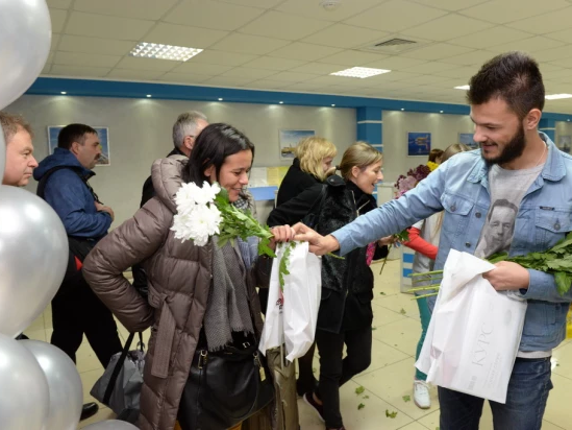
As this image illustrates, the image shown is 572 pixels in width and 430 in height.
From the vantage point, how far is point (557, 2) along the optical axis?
13.1ft

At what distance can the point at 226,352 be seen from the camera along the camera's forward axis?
1578 millimetres

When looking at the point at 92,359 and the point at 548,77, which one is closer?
the point at 92,359

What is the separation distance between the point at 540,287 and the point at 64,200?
7.57ft

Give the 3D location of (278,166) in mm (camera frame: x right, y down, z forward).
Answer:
(-153, -1041, 9072)

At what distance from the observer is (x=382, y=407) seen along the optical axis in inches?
104

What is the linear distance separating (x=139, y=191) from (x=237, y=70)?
2.87m

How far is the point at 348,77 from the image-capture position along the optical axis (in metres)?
7.57

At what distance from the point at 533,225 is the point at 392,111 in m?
10.2

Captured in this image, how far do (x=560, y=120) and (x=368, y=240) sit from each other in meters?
16.8

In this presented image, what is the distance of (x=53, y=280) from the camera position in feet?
4.07

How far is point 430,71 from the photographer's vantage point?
7.16 meters

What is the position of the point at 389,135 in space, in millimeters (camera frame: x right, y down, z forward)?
(2676, -2066, 10851)

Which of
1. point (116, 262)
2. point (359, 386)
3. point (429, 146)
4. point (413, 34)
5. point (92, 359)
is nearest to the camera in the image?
point (116, 262)

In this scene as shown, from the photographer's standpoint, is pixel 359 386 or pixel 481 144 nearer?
pixel 481 144

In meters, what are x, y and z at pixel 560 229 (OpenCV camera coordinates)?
(0.82, 0.04, 1.23)

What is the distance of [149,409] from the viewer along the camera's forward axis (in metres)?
1.56

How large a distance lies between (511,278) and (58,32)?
5000 mm

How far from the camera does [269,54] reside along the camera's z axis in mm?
5748

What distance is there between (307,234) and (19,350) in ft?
3.06

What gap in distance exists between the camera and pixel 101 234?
2498 mm

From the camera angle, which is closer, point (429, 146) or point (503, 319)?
point (503, 319)

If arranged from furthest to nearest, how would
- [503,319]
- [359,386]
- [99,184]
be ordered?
[99,184], [359,386], [503,319]
